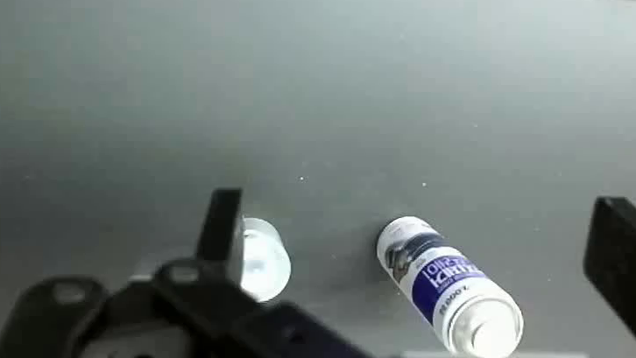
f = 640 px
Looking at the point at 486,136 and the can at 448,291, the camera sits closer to the can at 448,291.
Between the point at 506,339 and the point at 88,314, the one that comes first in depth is the point at 88,314.
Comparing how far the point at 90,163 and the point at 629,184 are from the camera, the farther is the point at 629,184.
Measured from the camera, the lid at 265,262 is 544 millimeters away.
